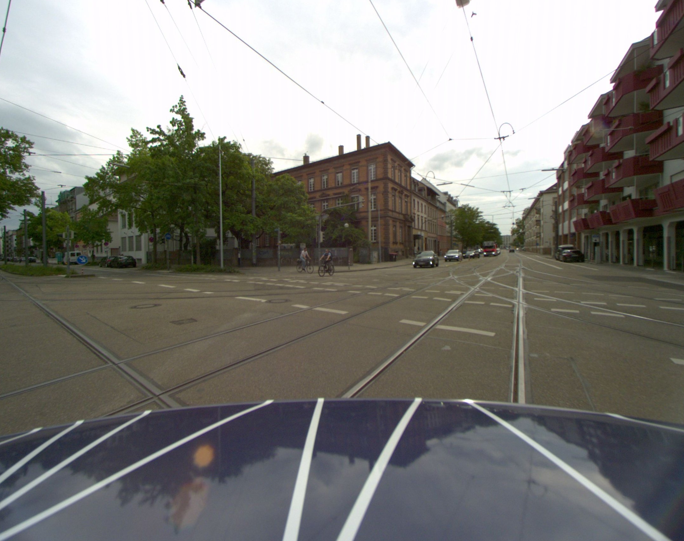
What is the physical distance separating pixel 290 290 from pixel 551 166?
27963mm

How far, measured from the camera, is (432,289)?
37.5 feet

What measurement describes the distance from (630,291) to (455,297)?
6380 mm

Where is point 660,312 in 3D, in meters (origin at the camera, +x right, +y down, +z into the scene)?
(7.33, 0.93, 7.32)

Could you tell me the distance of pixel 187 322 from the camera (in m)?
6.73

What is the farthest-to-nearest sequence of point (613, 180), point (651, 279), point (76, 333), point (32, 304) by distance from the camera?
point (613, 180), point (651, 279), point (32, 304), point (76, 333)

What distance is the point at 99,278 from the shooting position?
1806cm

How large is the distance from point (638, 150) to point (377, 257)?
73.1 ft

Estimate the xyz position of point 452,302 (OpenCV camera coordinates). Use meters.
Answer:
(3.13, 0.88, 8.61)

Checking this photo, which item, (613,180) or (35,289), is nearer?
(35,289)

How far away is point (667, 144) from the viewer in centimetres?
1490

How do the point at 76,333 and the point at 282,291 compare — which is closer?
the point at 76,333

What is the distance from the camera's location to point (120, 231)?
4539 cm

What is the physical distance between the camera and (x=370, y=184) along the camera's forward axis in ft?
111

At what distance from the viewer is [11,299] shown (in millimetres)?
10182

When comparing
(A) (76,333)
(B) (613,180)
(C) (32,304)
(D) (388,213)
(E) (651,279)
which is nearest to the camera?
(A) (76,333)

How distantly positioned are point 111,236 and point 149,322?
159ft

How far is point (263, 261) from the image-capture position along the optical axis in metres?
27.5

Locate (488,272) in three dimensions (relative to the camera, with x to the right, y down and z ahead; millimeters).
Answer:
(8992, 100, 18712)

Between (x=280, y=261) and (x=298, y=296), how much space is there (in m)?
12.6

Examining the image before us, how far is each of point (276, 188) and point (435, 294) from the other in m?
21.2

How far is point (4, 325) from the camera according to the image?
6394mm

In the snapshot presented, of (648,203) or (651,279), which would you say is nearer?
(651,279)
